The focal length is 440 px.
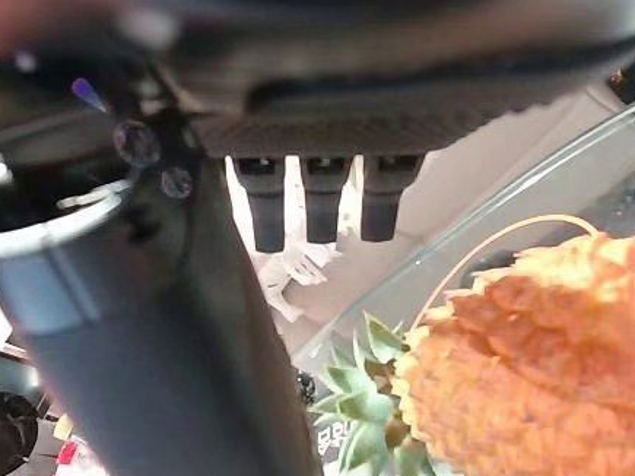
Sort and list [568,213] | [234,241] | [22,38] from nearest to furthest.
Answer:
[22,38], [234,241], [568,213]

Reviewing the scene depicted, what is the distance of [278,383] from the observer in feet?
0.253

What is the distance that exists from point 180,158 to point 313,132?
2.0 cm

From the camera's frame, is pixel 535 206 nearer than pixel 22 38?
No

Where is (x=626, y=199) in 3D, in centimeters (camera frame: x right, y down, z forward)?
(17.7, -2.1, 27.3)

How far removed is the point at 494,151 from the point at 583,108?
102 millimetres

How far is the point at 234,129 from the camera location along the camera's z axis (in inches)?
2.44

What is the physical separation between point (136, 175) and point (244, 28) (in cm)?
2.1

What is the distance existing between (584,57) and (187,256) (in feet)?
0.174

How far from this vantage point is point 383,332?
10.17 inches

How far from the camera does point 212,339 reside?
0.206 ft

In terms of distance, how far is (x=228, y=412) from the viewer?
0.222ft

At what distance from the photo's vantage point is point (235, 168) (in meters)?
0.109

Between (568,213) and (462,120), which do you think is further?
(568,213)

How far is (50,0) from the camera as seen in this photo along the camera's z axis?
0.044 m

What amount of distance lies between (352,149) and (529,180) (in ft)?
1.095

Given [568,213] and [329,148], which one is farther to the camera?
[568,213]

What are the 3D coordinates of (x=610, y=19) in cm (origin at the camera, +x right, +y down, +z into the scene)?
(3.2, -2.3, 5.3)

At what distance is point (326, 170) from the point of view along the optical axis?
116 millimetres

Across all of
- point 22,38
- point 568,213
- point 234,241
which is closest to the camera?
point 22,38

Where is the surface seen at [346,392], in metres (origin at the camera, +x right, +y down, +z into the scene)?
(0.017, 0.091, 0.256)

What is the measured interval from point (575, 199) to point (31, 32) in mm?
330

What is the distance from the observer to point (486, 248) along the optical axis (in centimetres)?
36.8
